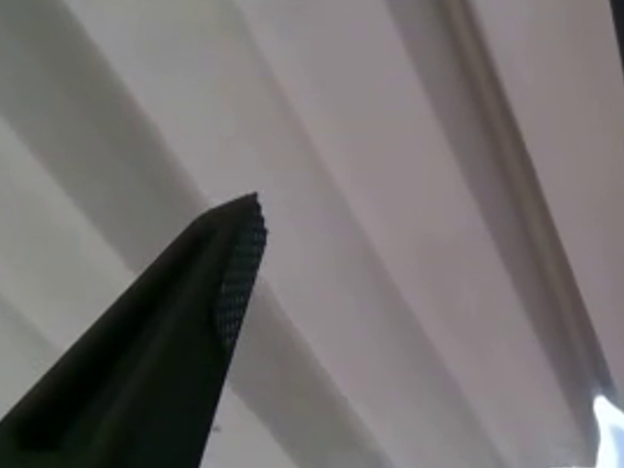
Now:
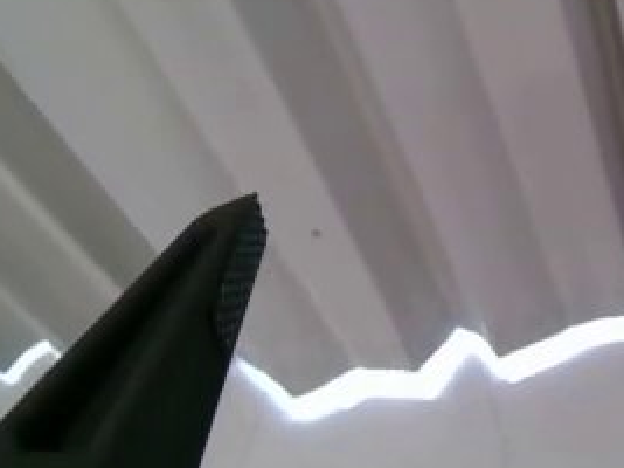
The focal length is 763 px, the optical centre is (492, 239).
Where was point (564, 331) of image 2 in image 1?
out of view
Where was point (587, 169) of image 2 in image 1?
[517, 325]
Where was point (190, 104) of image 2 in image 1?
[20, 317]
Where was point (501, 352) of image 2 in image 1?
out of view
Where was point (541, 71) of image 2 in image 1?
[448, 233]
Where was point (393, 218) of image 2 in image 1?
[297, 401]
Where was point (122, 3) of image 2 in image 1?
out of view
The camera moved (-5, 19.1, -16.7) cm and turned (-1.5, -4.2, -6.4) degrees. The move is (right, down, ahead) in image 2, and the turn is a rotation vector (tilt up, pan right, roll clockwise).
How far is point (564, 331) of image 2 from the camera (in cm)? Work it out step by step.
In image 1: out of view, so can't triangulate
Depth ~ 133.0 cm
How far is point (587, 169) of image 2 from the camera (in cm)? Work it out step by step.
In image 1: (517, 325)
Lens distortion: small
With the camera's turn undone = (517, 325) rotated by (1.5, 4.2, 6.4) degrees = (564, 311)
Shift in y = 311 - 169 = 142 px
Pixels from centre = 311 - 239 = 72 px
Depth = (focal length * move down - pixels from centre * move ahead) / shift = (763 * 19.1 - 72 * (-16.7)) / 142 = (14573.3 - (-1202.4)) / 142 = 15775.7 / 142 = 111.1 cm
